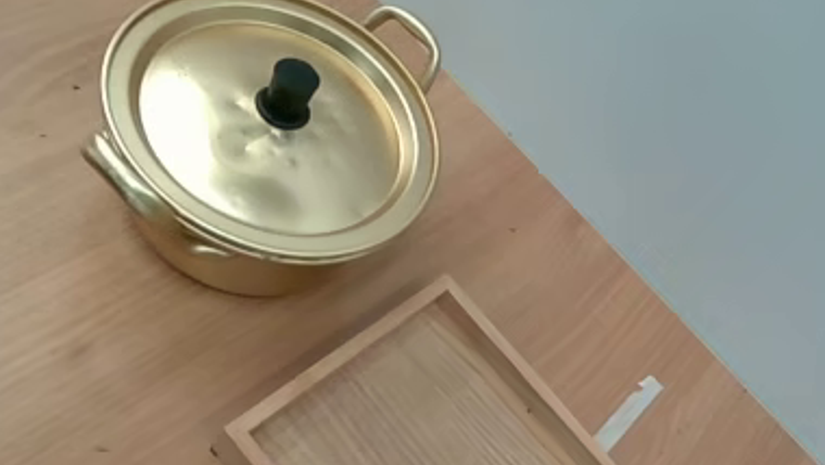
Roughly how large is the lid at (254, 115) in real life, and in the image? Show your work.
Actual span ≈ 16.9 cm
Edges: (110, 44), (425, 201)
Span in the image = √((425 - 110)² + (201 - 44)²) = 352 px
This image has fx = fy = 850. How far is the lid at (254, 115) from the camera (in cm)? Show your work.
Depth = focal length × actual span / span in the image = 850 × 16.9 / 352 = 40.8 cm
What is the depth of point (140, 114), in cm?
38.7
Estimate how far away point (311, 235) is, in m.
0.39
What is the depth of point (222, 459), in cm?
38.8
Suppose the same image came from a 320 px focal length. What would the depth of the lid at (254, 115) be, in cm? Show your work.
Depth = focal length × actual span / span in the image = 320 × 16.9 / 352 = 15.4 cm
